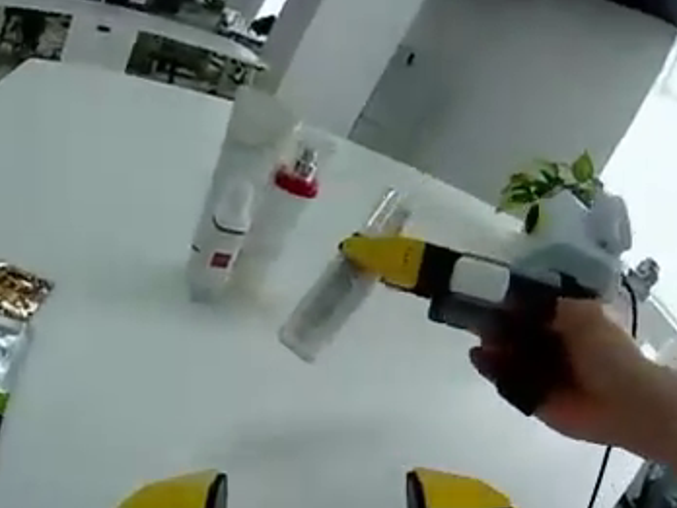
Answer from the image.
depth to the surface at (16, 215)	0.311 metres
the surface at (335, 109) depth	2.882 metres
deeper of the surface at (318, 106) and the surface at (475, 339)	the surface at (318, 106)
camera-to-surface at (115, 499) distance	0.176 metres
